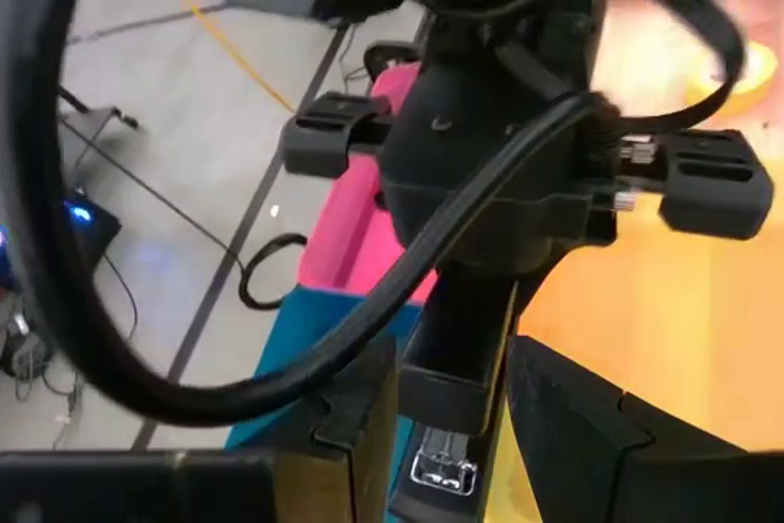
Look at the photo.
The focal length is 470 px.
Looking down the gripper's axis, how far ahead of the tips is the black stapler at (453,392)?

About 20 millimeters

